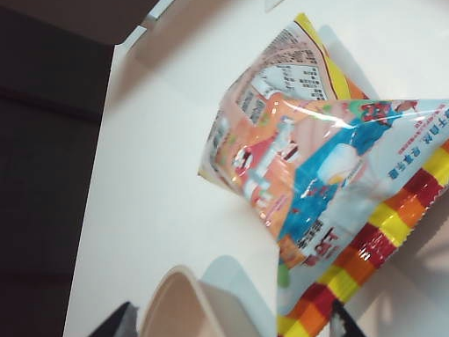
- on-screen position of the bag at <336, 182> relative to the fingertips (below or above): Above.
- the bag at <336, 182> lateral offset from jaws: Right: 3.4 cm.
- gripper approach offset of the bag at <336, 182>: 7.3 cm.
